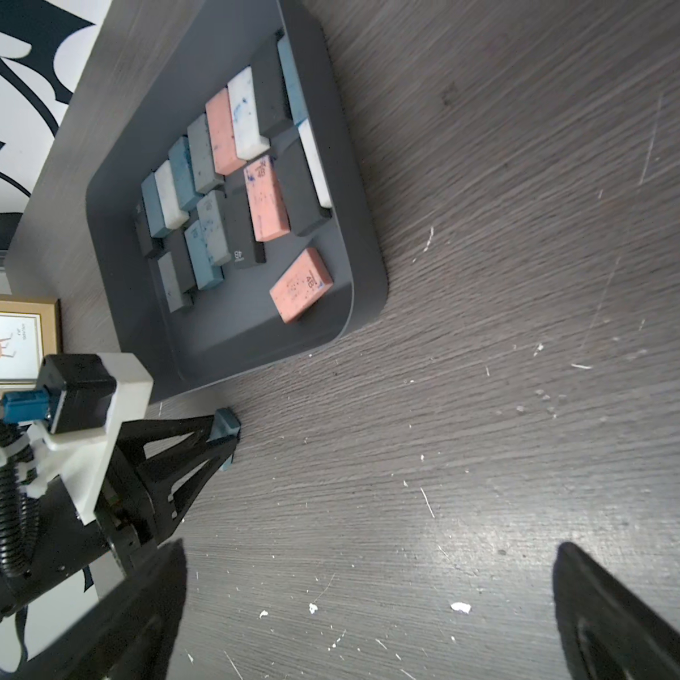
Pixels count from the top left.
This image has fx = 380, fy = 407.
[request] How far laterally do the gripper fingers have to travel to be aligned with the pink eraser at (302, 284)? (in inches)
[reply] 1.9 in left.
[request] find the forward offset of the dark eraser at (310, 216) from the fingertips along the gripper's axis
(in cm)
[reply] 17.2 cm ahead.
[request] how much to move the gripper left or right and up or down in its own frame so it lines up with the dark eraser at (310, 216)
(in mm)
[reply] The gripper should go 42 mm left and 49 mm up.
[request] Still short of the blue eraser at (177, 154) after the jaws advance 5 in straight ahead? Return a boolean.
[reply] True
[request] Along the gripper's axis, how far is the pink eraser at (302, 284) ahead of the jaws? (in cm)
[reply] That'd be 16.6 cm.
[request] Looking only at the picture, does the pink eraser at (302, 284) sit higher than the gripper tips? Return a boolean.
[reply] True.
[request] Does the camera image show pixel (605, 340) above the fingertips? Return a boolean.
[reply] True.
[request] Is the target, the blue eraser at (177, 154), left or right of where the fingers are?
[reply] Left for the blue eraser at (177, 154).
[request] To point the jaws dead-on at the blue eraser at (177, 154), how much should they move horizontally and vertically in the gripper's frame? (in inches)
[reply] To line the gripper up with the blue eraser at (177, 154) in its own frame, it should move 6.3 in left and 3.0 in up.
